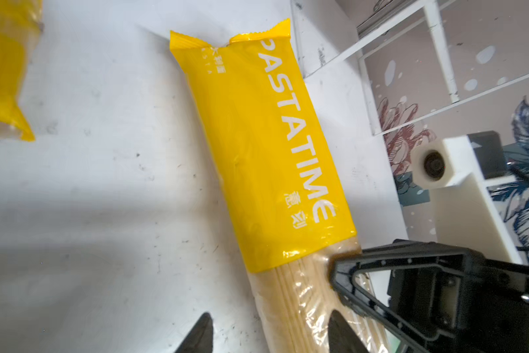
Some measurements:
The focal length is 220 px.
(1) The yellow pack located at 289,213 — real length (metres)? Digits only.
Solution: 0.157
(2) Would you mind estimating how wide the yellow pack located at 289,213 is (metres)? Digits only.
Solution: 0.078
(3) depth from camera for the yellow pack located at 289,213
In metres, please. Digits only.
Solution: 0.144
